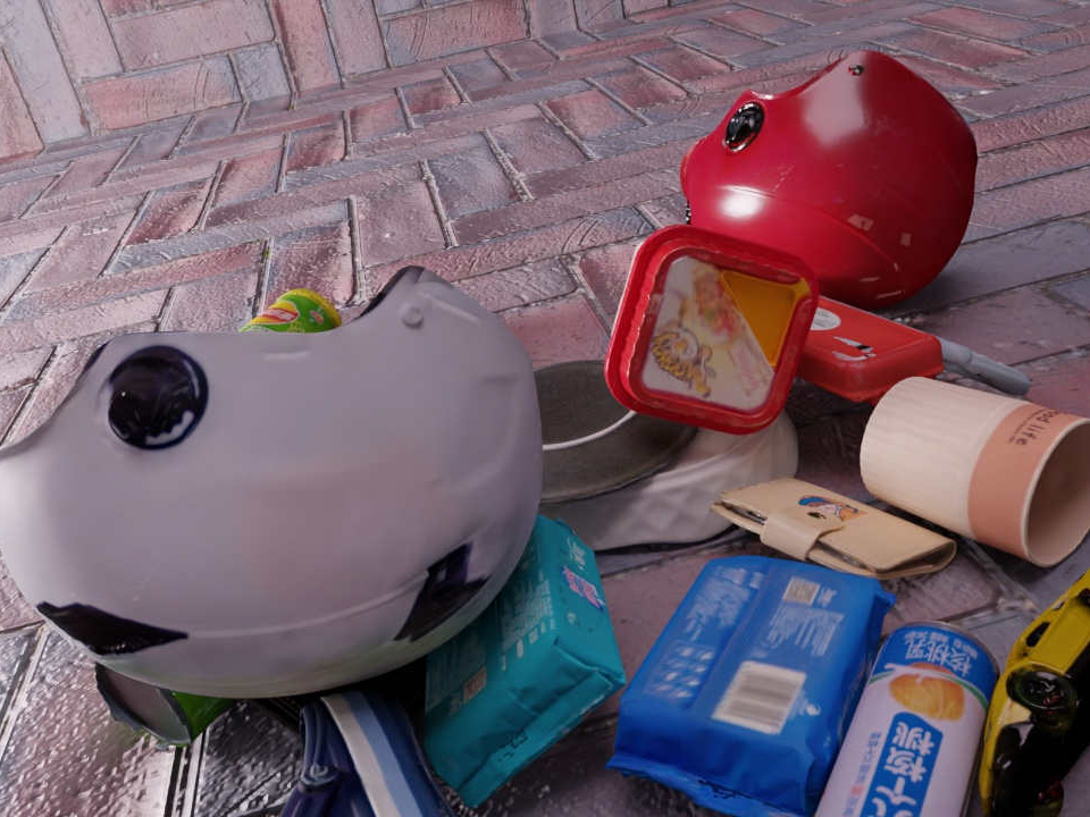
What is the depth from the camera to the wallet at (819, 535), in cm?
59.1
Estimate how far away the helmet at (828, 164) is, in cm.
83.3
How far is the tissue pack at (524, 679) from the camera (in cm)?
51.2
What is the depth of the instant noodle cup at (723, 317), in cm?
66.5
